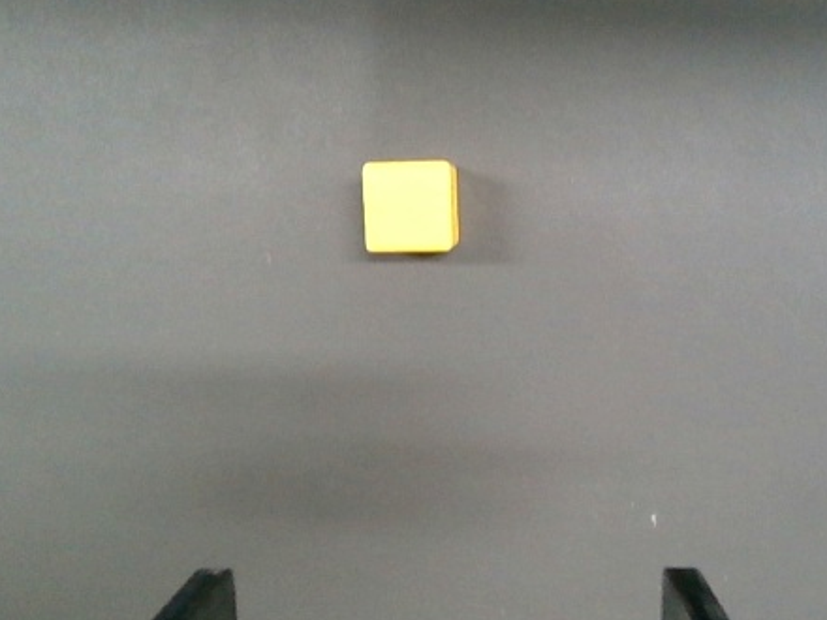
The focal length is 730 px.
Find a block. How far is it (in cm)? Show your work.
Pixel: (412, 217)
Edges: (363, 206), (457, 206)
Span in pixels = 457 − 363 = 94 px
Physical span ≈ 5.3 cm
Depth = focal length × physical span ÷ span in pixels = 730 × 5.3 ÷ 94 = 41.2 cm
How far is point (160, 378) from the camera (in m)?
0.493
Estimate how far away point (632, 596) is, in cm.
50.7
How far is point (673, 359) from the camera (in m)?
0.476
